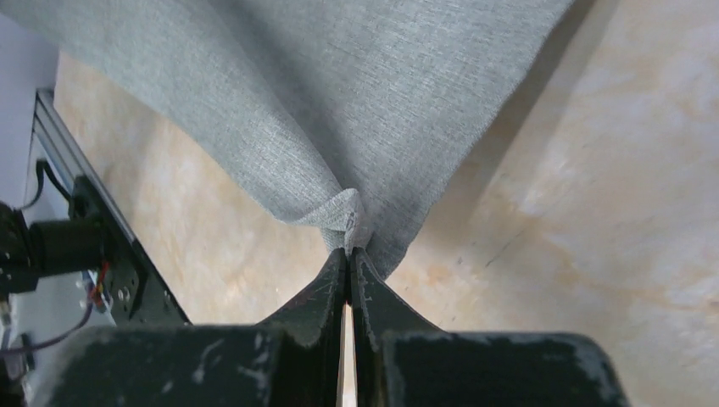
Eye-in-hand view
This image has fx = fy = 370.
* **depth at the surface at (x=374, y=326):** 76 mm
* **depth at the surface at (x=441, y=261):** 190 mm
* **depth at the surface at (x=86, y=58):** 275 mm
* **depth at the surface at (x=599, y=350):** 33 mm
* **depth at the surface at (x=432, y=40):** 163 mm
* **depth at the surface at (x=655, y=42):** 133 mm
